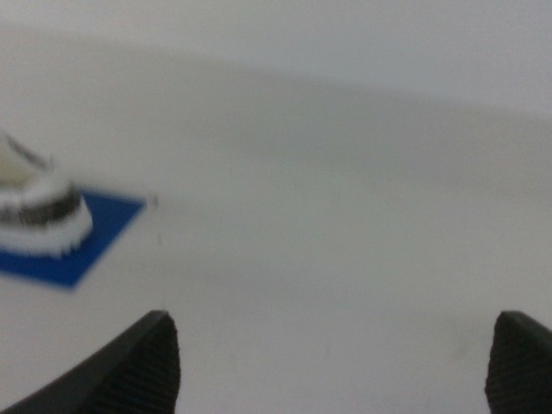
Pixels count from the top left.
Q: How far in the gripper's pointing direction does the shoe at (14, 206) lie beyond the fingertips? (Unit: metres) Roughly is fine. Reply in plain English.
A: Depth-wise, along the approach, the shoe at (14, 206) lies in front of the fingers by 0.21 metres.
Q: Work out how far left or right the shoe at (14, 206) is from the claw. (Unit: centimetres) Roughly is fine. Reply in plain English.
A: I need to move sideways to line up with the shoe at (14, 206), and the move is 20 centimetres left.
